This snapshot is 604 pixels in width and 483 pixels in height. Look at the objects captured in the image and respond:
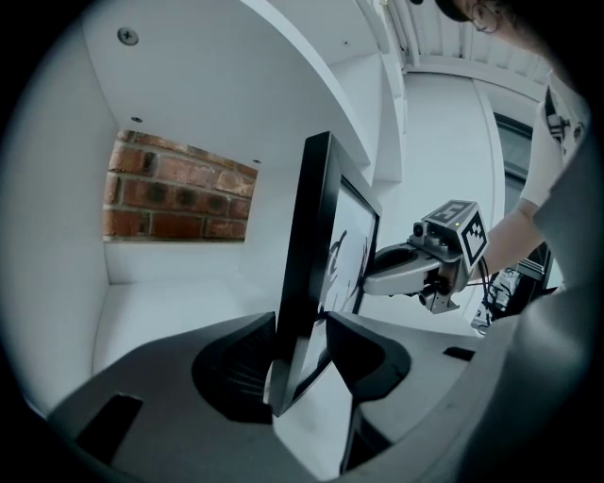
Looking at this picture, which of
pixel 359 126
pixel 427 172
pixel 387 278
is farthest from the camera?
pixel 427 172

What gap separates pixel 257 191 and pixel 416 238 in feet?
0.95

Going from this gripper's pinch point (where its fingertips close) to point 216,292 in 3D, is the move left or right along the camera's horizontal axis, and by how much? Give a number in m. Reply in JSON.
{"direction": "left", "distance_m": 0.151}

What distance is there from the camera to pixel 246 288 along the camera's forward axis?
0.26 metres

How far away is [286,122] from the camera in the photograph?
0.10m

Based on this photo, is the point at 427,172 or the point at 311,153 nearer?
the point at 311,153

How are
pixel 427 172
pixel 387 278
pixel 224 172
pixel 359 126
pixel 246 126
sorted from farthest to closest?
pixel 427 172 → pixel 224 172 → pixel 387 278 → pixel 246 126 → pixel 359 126

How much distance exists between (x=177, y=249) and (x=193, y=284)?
6.7 centimetres

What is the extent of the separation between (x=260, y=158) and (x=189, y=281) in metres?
0.25

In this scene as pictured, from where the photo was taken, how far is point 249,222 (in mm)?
285

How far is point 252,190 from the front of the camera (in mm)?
371

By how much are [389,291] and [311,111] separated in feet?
0.63

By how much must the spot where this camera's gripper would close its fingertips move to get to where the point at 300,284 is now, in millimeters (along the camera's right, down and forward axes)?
(-8, -31, -40)

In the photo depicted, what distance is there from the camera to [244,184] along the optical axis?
1.147 feet

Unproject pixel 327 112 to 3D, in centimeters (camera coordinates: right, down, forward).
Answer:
(1.8, -9.1, 8.1)

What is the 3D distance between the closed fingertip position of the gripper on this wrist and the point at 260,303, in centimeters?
15.3

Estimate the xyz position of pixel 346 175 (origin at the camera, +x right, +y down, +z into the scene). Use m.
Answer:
(0.029, -0.041, 0.084)

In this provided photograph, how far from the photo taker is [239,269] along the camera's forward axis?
1.001ft

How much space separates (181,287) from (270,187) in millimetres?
235

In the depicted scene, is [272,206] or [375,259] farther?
[272,206]

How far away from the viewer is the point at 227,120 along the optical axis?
0.11 meters

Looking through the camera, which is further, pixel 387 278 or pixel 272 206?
pixel 272 206

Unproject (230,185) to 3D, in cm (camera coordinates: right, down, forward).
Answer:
(-17.4, -13.6, 32.1)

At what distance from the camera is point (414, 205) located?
645 millimetres

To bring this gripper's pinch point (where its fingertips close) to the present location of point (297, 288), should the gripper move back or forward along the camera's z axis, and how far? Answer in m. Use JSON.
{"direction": "back", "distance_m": 0.039}

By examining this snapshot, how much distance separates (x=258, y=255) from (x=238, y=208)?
0.540ft

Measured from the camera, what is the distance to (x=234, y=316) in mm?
178
